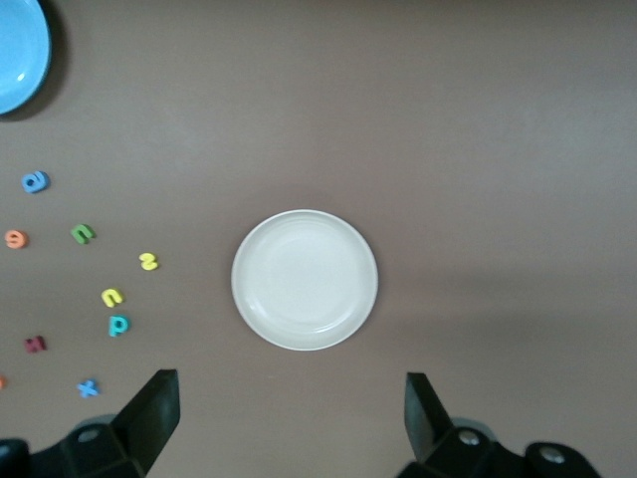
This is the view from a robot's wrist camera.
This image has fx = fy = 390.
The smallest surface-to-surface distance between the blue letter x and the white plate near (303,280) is 25.7cm.
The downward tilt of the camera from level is 83 deg.
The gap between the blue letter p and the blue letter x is 8.0cm.
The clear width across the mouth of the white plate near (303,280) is 18.2cm.
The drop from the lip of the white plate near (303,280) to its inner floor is 1.6cm.
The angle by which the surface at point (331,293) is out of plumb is 88 deg.
